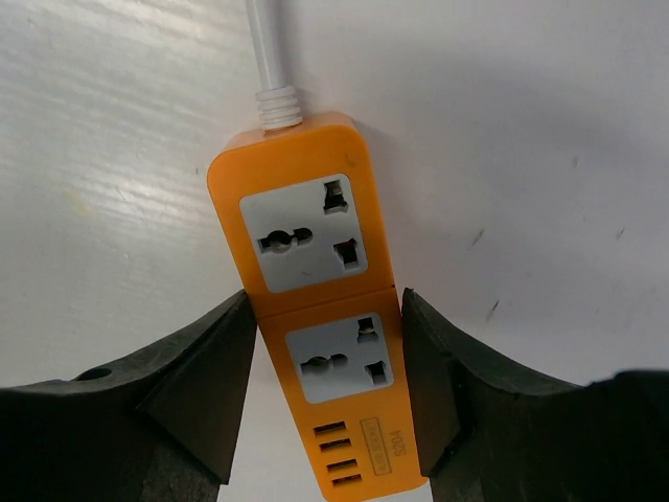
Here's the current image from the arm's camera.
Question: From this vantage point, how far off is the orange power strip located at [302, 230] (mm)? No need to be exact. Digits only.
Answer: 127

Question: If you measured from the camera, would the spot at pixel [185, 345] or the spot at pixel [429, 233] be closer?
Answer: spot at pixel [185, 345]

Question: I'd like the distance from the camera to the spot at pixel [32, 164]. Answer in mm. No need to be exact. Digits only.
Answer: 141

Question: Of the spot at pixel [623, 336] and the spot at pixel [83, 314], which lies nearer to the camera?
Answer: spot at pixel [83, 314]

Question: Need depth of the spot at pixel [38, 244] from the camera. Answer in mm. No need to be exact. Digits only.
Answer: 152

Question: If you measured straight from the orange power strip located at [302, 230] to the spot at pixel [429, 233] with a ruler, what would you get (mm)? No need to be exact. Digits only.
Answer: 60

Question: Estimate the real-world distance between the spot at pixel [185, 345] and the spot at pixel [83, 314]. Answer in mm. No need to be exact. Digits only.
Answer: 101

